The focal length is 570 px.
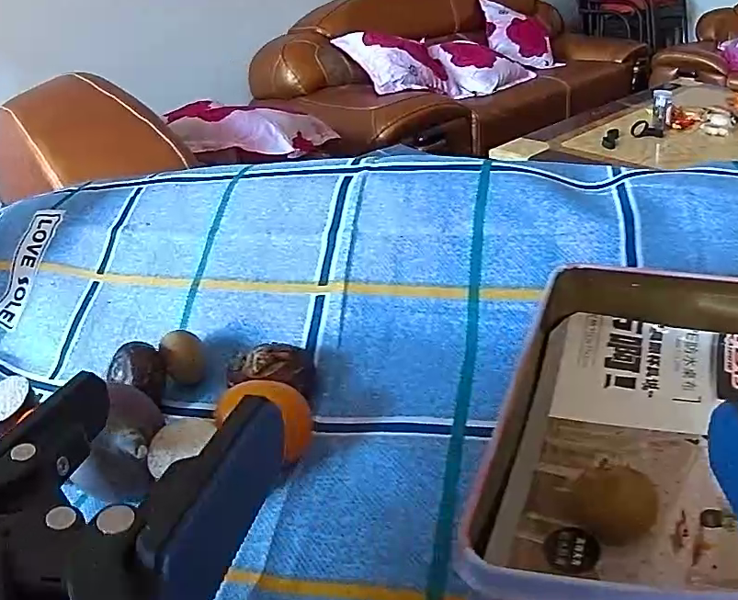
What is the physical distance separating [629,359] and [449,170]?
0.481 feet

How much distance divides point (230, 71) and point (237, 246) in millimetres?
2333

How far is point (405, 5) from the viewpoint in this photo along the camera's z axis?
253.8 cm

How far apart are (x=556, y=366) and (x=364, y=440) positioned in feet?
0.29

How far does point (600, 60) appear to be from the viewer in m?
2.77

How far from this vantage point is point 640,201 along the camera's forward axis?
10.55 inches

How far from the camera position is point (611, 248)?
0.26m

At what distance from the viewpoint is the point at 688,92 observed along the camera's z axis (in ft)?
5.92

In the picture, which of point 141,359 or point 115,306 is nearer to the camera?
point 141,359

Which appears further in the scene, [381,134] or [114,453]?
[381,134]

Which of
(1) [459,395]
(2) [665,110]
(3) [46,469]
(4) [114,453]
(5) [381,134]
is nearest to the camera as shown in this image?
(3) [46,469]

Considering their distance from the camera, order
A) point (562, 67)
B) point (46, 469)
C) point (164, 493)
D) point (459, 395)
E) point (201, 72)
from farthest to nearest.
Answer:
1. point (562, 67)
2. point (201, 72)
3. point (459, 395)
4. point (46, 469)
5. point (164, 493)

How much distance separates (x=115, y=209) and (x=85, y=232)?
2.7 centimetres

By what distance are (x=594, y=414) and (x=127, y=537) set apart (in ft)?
0.63

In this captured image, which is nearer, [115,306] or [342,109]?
[115,306]

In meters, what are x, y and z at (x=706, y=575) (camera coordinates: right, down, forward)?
(0.103, 0.094, 0.144)

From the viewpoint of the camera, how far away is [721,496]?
16.7cm

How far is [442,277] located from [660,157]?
50.19 inches

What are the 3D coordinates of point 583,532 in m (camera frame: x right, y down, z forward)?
(0.069, 0.081, 0.172)

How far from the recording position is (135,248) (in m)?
0.34

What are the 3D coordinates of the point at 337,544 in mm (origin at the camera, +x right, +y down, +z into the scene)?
(-14, 87, 189)

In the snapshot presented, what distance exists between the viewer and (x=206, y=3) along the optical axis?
84.86 inches

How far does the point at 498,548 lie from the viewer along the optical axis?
0.17m
